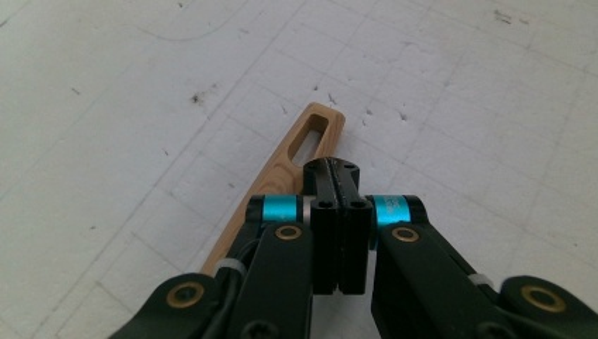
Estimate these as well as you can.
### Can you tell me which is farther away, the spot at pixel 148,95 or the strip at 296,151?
the spot at pixel 148,95

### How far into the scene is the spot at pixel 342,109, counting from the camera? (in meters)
0.131 m

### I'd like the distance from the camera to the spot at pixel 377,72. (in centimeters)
13.7 cm

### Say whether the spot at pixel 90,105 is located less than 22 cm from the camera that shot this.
yes

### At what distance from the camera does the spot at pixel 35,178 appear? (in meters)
0.126 m

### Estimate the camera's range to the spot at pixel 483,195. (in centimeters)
11.6 cm

